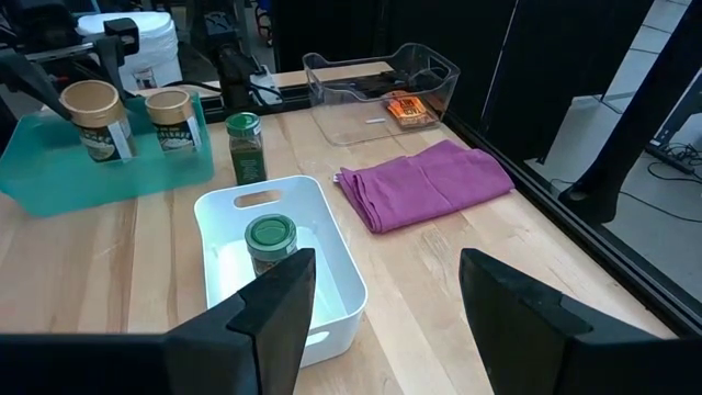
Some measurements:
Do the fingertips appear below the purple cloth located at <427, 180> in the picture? Yes.
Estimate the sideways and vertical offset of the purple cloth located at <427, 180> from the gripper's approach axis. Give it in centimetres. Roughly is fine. The alignment correction needed for the purple cloth located at <427, 180> in the gripper's frame is 10 centimetres right and 10 centimetres down.
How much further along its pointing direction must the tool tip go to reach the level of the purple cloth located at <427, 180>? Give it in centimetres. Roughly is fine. The approach depth from the fingertips to the purple cloth located at <427, 180> is about 41 centimetres.
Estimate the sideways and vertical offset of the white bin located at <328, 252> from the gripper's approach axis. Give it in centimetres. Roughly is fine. The in-plane displacement from the gripper axis to the white bin located at <328, 252> amounts to 4 centimetres left and 14 centimetres down.
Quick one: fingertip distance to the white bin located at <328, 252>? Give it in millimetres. Straight-line range from the fingertips to the white bin located at <328, 252>: 304 millimetres.
